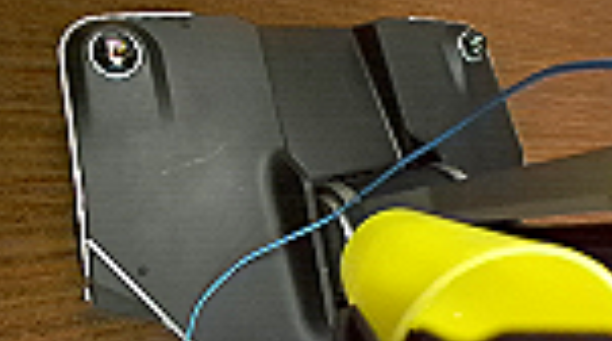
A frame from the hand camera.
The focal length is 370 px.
pixel 334,233 depth value = 373 millimeters
pixel 338,241 camera range = 372 millimeters
depth order pixel 346,209 vs pixel 233,152 - farther = pixel 233,152
measured depth of pixel 443,103 = 576 millimeters
more remote of pixel 164,75 and pixel 330,107 = pixel 330,107
